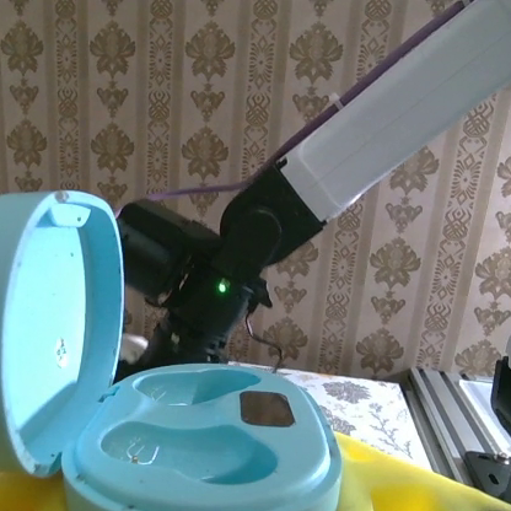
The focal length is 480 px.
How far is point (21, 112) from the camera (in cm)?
73.0
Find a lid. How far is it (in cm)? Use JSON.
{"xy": [35, 337], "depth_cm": 7.7}
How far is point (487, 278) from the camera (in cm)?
65.5
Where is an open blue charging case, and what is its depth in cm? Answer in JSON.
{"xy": [206, 466], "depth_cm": 6.9}
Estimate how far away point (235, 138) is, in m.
0.677
